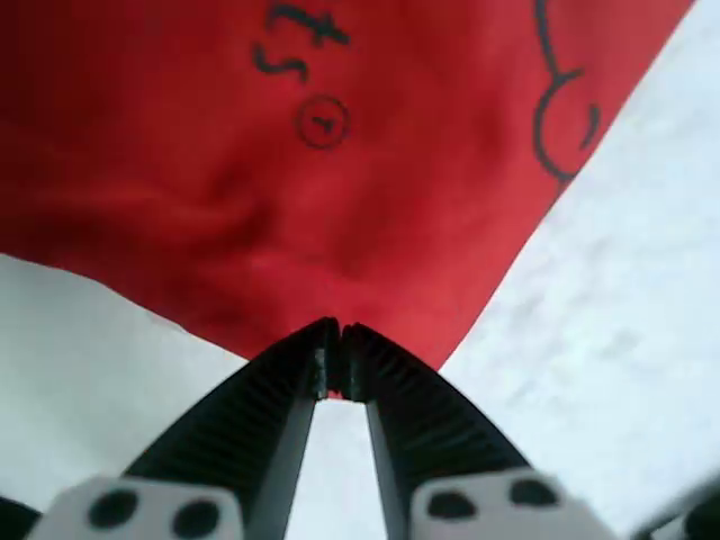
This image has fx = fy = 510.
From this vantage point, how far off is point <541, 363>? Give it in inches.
7.1in
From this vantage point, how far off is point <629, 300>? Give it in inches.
6.5in
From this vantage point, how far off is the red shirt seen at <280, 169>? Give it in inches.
5.7in
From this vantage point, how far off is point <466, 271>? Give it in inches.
6.3in
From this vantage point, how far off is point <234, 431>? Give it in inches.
3.7in
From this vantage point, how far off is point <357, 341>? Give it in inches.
4.8in
